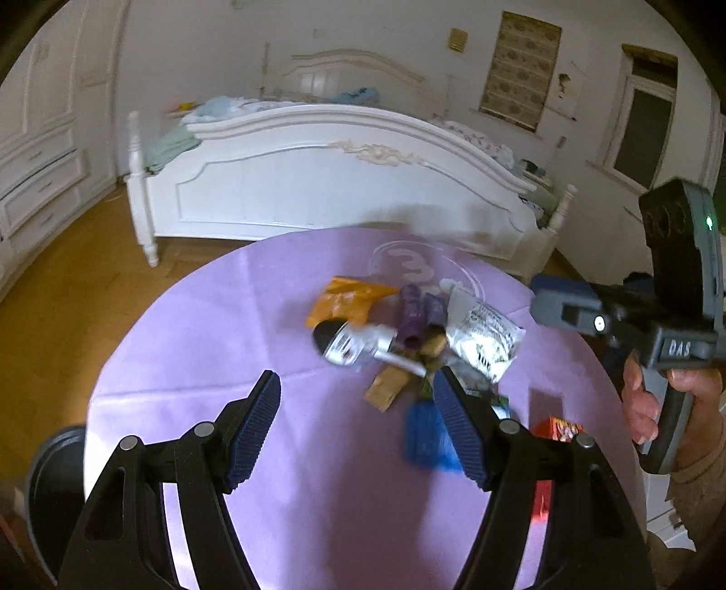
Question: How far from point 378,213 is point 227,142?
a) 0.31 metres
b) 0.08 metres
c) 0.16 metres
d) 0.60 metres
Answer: d

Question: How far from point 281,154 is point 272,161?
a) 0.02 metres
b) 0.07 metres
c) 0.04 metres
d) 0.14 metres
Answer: c

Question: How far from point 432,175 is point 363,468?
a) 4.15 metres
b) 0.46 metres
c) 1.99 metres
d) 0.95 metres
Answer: d

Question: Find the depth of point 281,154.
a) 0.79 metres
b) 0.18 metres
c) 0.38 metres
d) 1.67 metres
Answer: a

